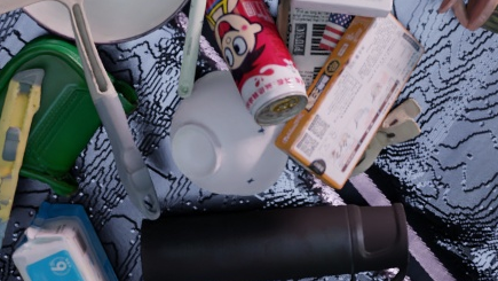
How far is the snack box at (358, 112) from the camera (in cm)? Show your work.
Endpoints: (400, 22), (306, 168)
True span ≈ 15.3 cm
Span in the image = √((400 − 306)² + (168 − 22)²) = 174 px
Focal length ≈ 1050 px
Distance = focal length × true span ÷ span in the image = 1050 × 15.3 ÷ 174 = 92.3 cm
